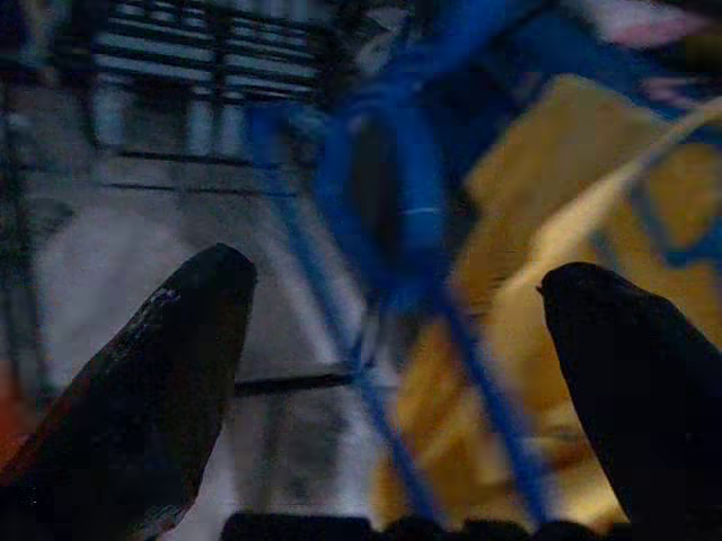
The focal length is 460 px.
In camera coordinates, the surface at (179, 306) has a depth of 7cm.
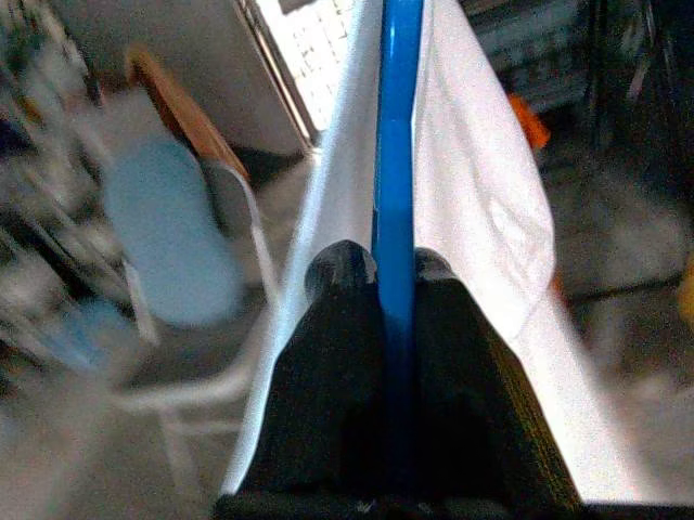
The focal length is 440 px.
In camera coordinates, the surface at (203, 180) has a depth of 96cm.
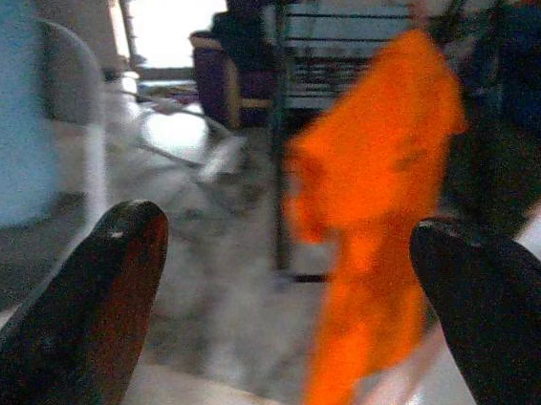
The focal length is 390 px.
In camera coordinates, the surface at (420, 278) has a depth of 10cm.
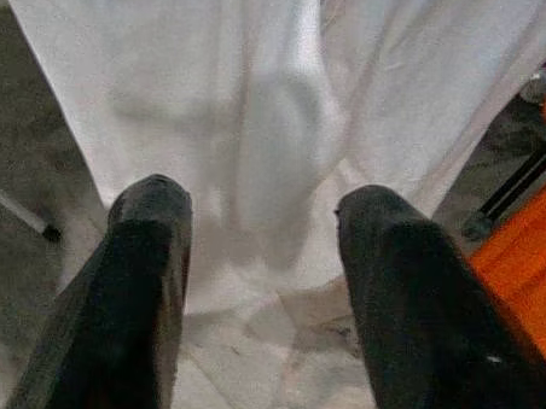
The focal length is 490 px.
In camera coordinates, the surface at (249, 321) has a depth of 90cm.
